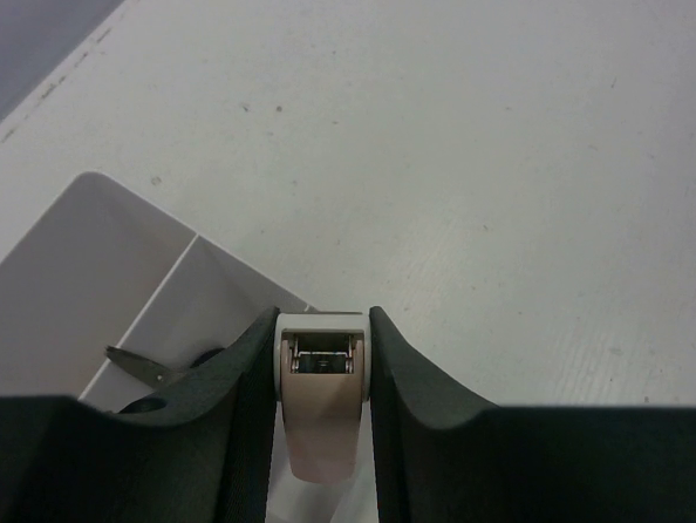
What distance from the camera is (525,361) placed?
0.870ft

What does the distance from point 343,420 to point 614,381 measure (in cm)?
20.0

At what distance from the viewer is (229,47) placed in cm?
38.8

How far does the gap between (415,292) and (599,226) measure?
128 mm

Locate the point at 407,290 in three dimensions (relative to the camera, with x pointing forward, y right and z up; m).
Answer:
(0.289, 0.037, -0.018)

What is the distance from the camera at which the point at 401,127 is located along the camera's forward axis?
33.9 centimetres

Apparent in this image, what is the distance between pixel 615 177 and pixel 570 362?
135 millimetres

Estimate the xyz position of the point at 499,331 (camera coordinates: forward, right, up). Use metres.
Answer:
(0.274, 0.091, -0.042)

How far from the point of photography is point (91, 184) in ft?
0.59

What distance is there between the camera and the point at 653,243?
0.942ft

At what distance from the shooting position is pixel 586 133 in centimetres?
32.4

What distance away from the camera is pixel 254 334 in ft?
0.39

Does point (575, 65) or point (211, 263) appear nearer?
point (211, 263)

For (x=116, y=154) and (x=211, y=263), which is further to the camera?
(x=116, y=154)

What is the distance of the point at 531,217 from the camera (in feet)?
0.99

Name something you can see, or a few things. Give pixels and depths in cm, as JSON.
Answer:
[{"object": "white containers", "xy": [82, 272], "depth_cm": 19.4}]

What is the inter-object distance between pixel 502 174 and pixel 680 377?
0.16 meters

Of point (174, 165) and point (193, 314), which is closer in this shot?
point (193, 314)
